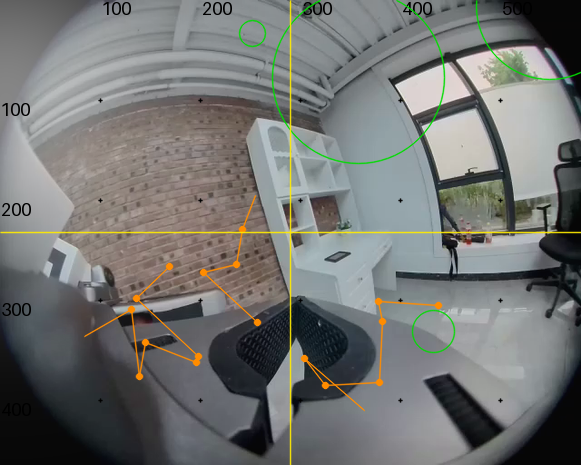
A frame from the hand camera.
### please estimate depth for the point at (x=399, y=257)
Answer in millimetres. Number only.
1461

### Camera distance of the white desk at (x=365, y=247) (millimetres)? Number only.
951

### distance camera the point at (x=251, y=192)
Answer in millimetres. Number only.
1111

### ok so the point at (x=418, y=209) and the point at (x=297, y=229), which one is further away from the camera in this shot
point at (x=418, y=209)

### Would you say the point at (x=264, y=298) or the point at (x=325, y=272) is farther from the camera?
point at (x=264, y=298)

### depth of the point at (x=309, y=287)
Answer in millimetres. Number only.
894

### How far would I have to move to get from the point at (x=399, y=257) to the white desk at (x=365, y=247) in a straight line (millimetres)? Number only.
930

